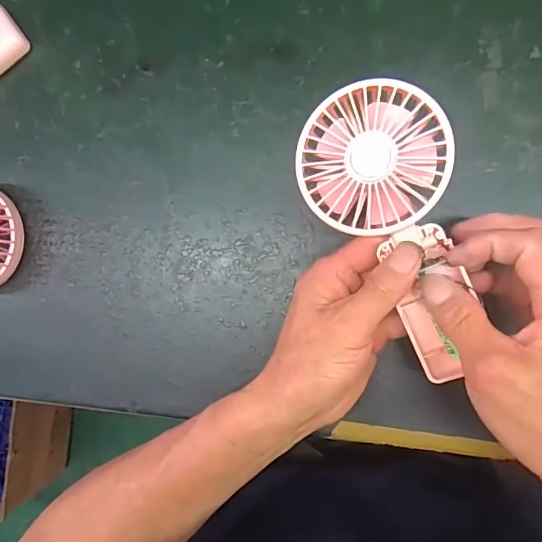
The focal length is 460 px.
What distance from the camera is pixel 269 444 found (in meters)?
0.289

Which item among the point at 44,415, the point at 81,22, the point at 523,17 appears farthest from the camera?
the point at 44,415

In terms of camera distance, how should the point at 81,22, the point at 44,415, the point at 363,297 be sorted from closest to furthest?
the point at 363,297 → the point at 81,22 → the point at 44,415

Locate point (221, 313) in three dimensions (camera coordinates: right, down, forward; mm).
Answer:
(-38, 32, 348)

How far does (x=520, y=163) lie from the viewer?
326mm

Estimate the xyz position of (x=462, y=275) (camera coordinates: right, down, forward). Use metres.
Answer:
(0.114, 0.003, 0.279)

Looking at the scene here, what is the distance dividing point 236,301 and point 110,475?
147mm

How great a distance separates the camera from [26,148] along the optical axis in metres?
0.361

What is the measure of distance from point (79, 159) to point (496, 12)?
32.0cm

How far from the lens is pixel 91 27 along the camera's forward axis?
36.0cm

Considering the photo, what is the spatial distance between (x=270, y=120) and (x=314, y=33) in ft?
0.226

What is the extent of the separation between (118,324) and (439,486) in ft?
0.885

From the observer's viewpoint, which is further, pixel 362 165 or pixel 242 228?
pixel 242 228

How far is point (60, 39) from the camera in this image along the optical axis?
36.4 cm

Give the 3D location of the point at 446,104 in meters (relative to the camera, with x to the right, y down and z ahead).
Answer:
(0.123, -0.117, 0.330)

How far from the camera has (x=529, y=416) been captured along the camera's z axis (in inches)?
9.09

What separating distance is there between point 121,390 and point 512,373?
0.868ft

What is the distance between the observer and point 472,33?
1.080 ft

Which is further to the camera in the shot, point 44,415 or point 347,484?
point 44,415

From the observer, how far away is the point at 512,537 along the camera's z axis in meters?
0.305

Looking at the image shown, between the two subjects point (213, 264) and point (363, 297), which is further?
point (213, 264)

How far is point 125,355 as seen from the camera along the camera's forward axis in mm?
351

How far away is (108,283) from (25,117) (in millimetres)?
149
